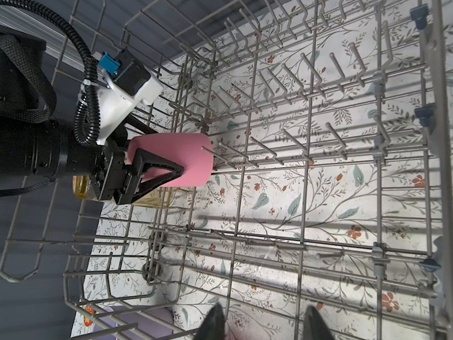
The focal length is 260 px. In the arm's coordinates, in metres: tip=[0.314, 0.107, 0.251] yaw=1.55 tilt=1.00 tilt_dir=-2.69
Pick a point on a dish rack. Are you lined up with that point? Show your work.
Dish rack: pixel (265, 266)
Spot straight below the gripper: (390, 293)
Gap right in the picture ≈ -0.165 m
Gap up in the picture ≈ 0.033 m
Picture right, in the arm's axes = (cos(yaw), sin(yaw)) = (cos(1.55), sin(1.55)) = (0.021, 1.000)
Picture up, in the arm's axes = (-sin(yaw), cos(yaw)) = (-1.000, 0.021)
Move = gap right × picture right + gap up × picture up = -0.165 × (0.021, 1.000) + 0.033 × (-1.000, 0.021) = (-0.036, -0.164) m
Target = tip + move = (0.314, 0.107) + (-0.036, -0.164) = (0.278, -0.057) m
Distance to move = √((-0.036)² + (-0.164)²) = 0.168 m
Lined up (within 0.02 m)? 0.168 ≥ 0.02, so no
